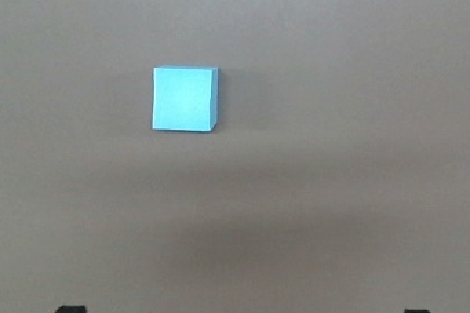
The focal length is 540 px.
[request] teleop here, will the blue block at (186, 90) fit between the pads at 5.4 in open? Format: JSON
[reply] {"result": true}
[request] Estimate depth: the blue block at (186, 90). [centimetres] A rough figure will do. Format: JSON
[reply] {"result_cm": 54}
